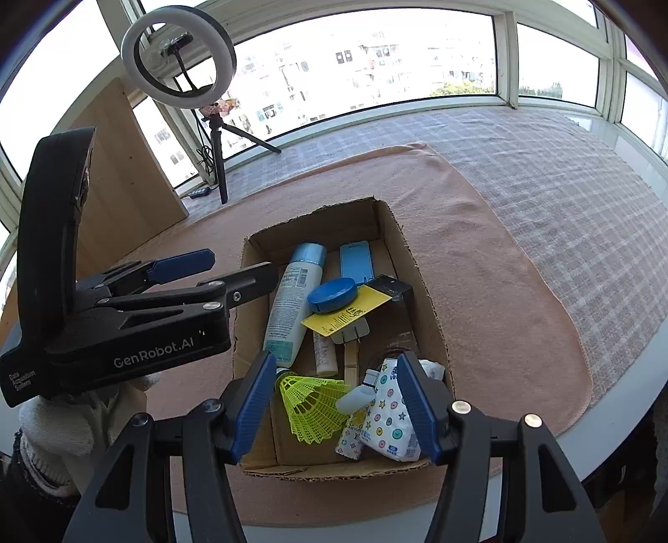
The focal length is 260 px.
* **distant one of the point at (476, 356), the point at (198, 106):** point at (198, 106)
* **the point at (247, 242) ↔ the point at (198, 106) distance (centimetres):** 32.3
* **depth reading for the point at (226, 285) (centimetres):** 11.6
